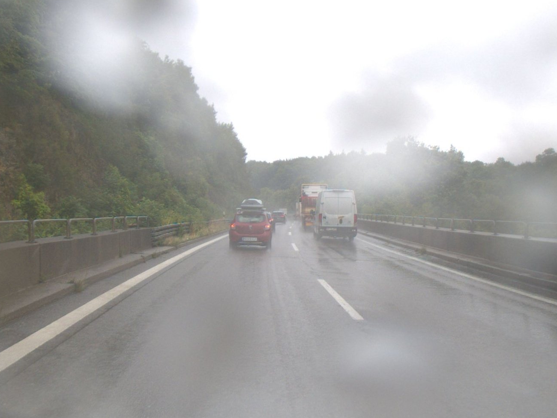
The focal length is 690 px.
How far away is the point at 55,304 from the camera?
35.2ft

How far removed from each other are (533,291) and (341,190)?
820 inches

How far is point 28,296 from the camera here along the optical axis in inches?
409

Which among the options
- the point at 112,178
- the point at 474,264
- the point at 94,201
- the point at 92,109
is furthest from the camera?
the point at 92,109

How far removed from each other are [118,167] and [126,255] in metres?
23.5

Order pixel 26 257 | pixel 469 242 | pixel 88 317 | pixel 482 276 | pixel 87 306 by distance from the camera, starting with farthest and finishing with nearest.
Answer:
1. pixel 469 242
2. pixel 482 276
3. pixel 26 257
4. pixel 87 306
5. pixel 88 317

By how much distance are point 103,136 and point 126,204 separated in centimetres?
722

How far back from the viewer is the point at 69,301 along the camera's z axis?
11.5 meters

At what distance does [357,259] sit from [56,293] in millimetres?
24436

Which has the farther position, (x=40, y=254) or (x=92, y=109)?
(x=92, y=109)

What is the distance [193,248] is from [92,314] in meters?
17.5

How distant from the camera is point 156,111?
61.6 meters

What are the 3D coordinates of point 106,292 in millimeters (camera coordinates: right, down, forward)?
(-3169, 1459, 12625)

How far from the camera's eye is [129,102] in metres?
49.2

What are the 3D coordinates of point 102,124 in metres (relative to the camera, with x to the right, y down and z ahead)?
(-11.40, -5.21, 44.55)

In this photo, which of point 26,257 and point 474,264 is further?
point 474,264

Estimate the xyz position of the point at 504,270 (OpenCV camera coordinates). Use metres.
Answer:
(5.64, 1.47, 17.46)

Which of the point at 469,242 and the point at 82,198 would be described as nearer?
the point at 469,242

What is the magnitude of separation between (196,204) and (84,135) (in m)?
23.6

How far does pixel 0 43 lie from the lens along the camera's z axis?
3249 centimetres

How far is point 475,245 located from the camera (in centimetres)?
2239

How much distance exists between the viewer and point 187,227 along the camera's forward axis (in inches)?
1308

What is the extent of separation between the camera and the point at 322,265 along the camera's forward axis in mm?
34350
